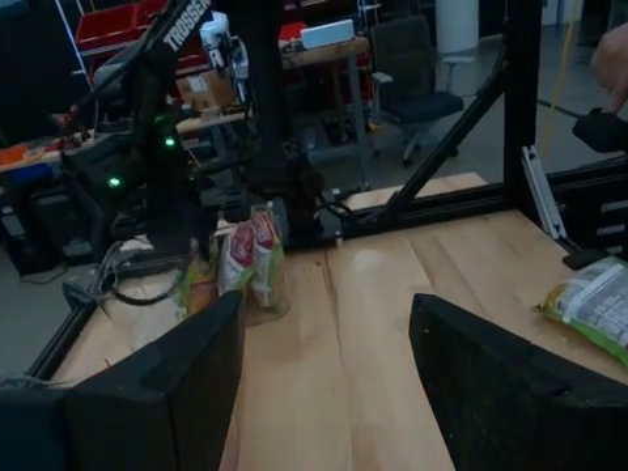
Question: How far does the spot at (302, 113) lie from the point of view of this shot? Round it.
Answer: Looks like 339 cm.

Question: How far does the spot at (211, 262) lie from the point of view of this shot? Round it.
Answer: Looks like 57 cm.

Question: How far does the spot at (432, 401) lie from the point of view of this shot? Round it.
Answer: Looks like 9 cm.

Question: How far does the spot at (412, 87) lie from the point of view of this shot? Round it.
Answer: Looks like 331 cm.

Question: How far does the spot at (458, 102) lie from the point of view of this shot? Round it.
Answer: Looks like 308 cm.

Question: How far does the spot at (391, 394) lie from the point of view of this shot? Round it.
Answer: Looks like 44 cm.

